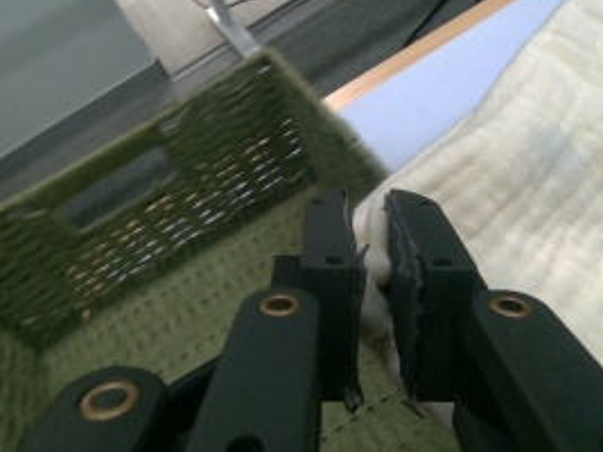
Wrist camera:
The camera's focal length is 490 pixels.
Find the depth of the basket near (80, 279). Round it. 36 centimetres
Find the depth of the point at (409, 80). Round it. 43 centimetres
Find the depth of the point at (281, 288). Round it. 8 centimetres
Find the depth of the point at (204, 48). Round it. 170 centimetres
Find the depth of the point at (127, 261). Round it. 37 centimetres
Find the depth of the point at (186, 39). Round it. 176 centimetres
